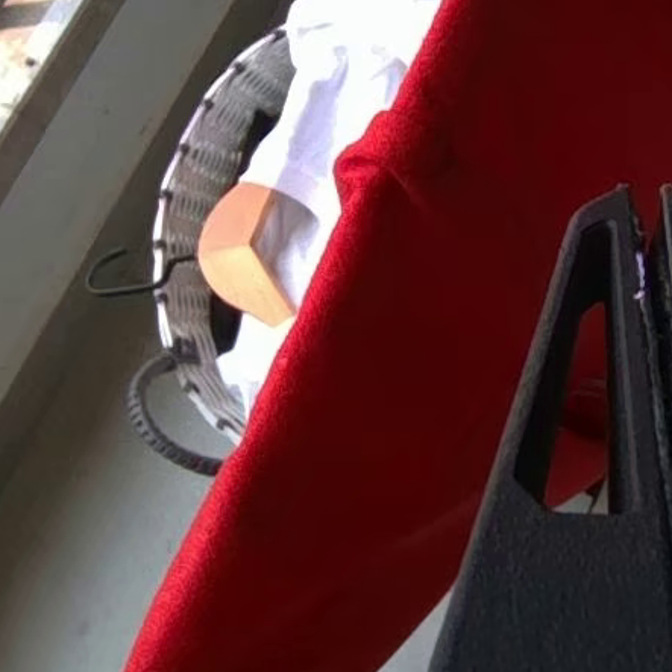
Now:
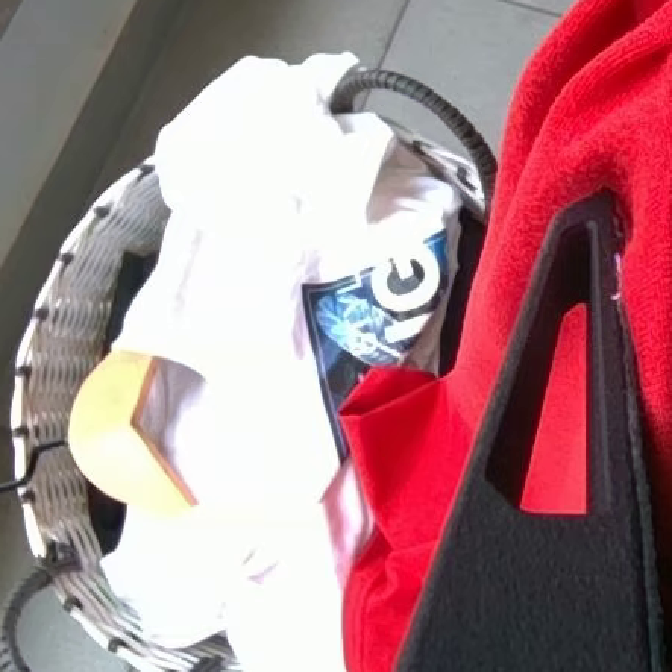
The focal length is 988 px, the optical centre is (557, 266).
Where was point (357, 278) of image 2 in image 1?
hidden
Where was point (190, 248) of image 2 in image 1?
[308, 97]
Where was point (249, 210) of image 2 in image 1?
[362, 72]
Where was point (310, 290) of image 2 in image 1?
hidden
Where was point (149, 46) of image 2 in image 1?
out of view
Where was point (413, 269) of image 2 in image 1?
hidden
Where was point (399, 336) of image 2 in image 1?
hidden
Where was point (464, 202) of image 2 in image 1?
hidden
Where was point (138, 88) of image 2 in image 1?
out of view
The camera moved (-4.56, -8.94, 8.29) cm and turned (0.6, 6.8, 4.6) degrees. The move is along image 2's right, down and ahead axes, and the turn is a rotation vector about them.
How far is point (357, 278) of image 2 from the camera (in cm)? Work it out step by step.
In image 1: hidden, so can't triangulate
Estimated depth ≈ 66.8 cm
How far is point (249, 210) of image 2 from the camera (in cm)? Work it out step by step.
In image 1: (362, 72)
Lens distortion: small
Corrected for the turn = (362, 72) rotated by (-0.6, -6.8, -4.6) degrees = (222, 98)
Shift in y = 98 - 210 = -112 px
Pixels from centre = 98 - 266 = -168 px
Depth = (focal length × move down - pixels from centre × move ahead) / shift = (988 × (-8.94) - (-168) × 8.29) / (-112) = (-8832.72 - (-1392.72)) / (-112) = -7440 / (-112) = 66.4 cm
